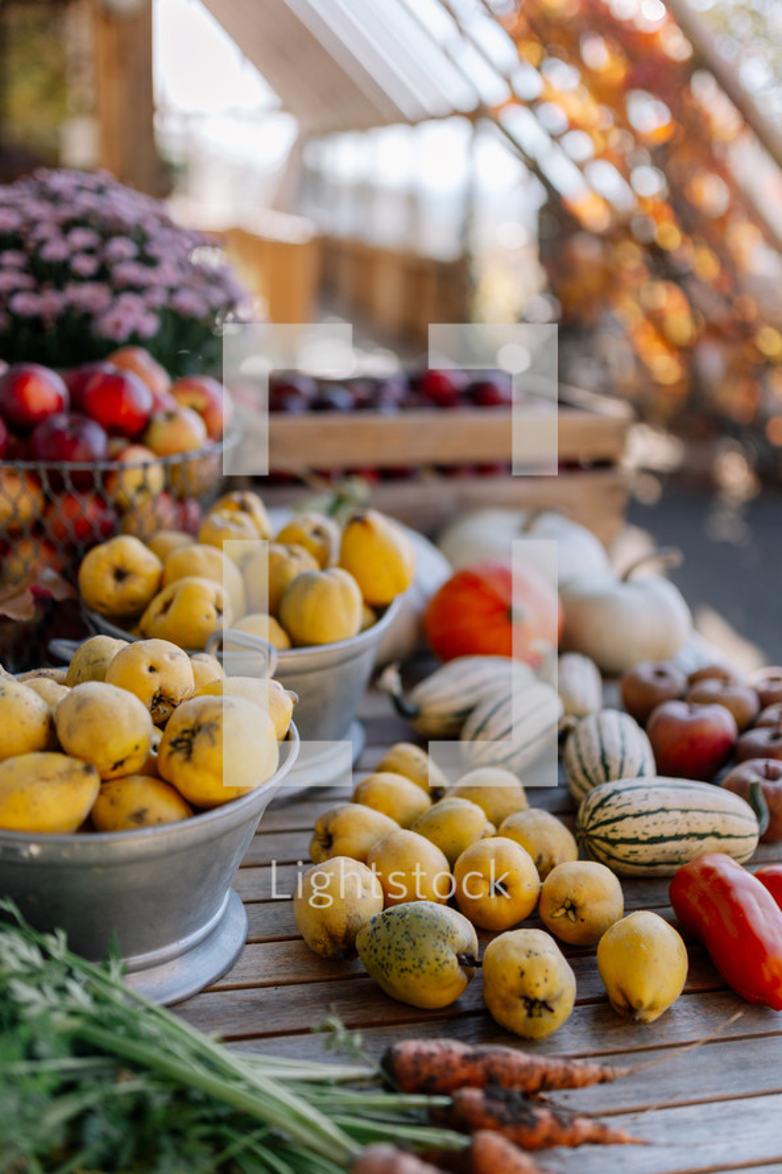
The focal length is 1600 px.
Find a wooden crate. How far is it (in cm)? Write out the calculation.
Position in the image: (463, 447)
Endpoints: (270, 453), (621, 468)
Apparent size = sqrt((621 - 270)^2 + (468 - 453)^2) = 351 px
Actual size: about 46.2 cm
Depth = focal length * actual size / apparent size = 1600 * 46.2 / 351 = 210.6 cm
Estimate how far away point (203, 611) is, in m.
1.272
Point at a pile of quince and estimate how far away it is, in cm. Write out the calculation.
Position in the image: (470, 885)
Endpoints: (314, 833), (683, 983)
Apparent size = sqrt((683 - 314)^2 + (983 - 833)^2) = 398 px
Actual size: about 29.0 cm
Depth = focal length * actual size / apparent size = 1600 * 29.0 / 398 = 116.6 cm
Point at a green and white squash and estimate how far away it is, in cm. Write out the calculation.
Position in the image: (663, 825)
Endpoints: (576, 825), (757, 823)
Apparent size = sqrt((757 - 576)^2 + (825 - 823)^2) = 181 px
Actual size: about 14.2 cm
Depth = focal length * actual size / apparent size = 1600 * 14.2 / 181 = 125.5 cm
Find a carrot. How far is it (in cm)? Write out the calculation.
Position in the image: (484, 1069)
Endpoints: (381, 1063), (621, 1074)
Apparent size = sqrt((621 - 381)^2 + (1074 - 1063)^2) = 240 px
Actual size: about 15.0 cm
Depth = focal length * actual size / apparent size = 1600 * 15.0 / 240 = 100.0 cm
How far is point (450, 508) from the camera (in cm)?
210.5
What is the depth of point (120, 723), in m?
1.025
